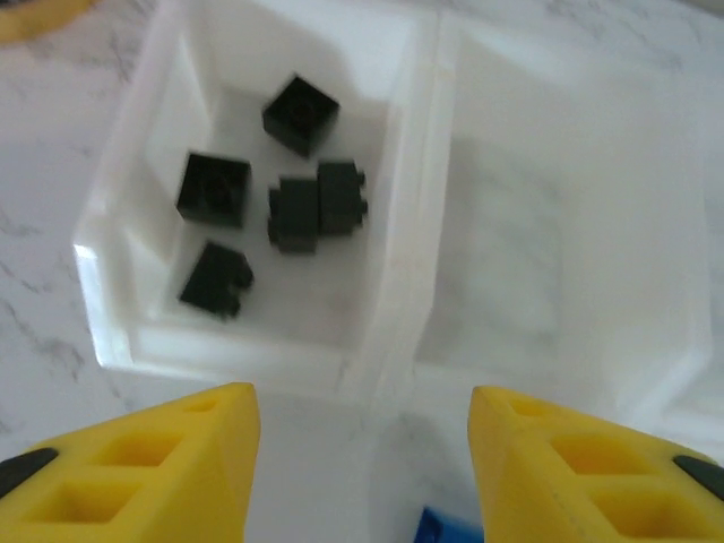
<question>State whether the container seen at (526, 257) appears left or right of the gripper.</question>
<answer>Right.</answer>
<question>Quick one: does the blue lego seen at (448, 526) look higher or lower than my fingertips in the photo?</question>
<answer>Lower.</answer>
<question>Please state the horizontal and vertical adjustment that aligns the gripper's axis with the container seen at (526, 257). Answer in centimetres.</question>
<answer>Right: 9.6 centimetres, down: 5.2 centimetres.</answer>
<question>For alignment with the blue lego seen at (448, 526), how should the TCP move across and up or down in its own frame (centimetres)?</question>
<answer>Right: 3.8 centimetres, down: 12.6 centimetres.</answer>
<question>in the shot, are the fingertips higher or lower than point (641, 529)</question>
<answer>Higher.</answer>
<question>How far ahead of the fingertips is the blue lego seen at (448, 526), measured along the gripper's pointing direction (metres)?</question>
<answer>0.048 metres.</answer>
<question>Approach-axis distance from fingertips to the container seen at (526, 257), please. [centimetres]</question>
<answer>16.9 centimetres.</answer>
